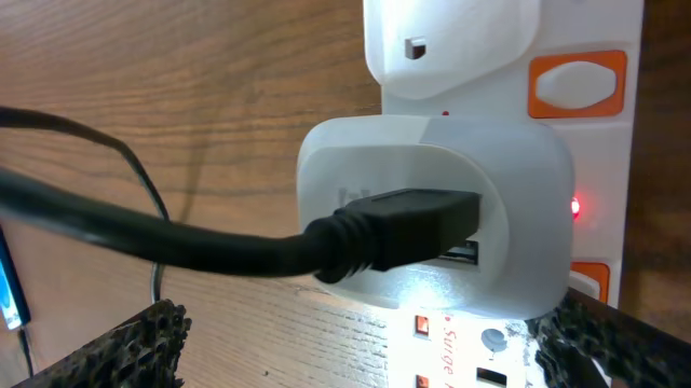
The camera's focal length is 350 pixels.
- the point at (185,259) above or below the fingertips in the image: above
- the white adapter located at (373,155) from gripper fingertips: 4.6 cm
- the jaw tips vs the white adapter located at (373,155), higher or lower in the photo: lower
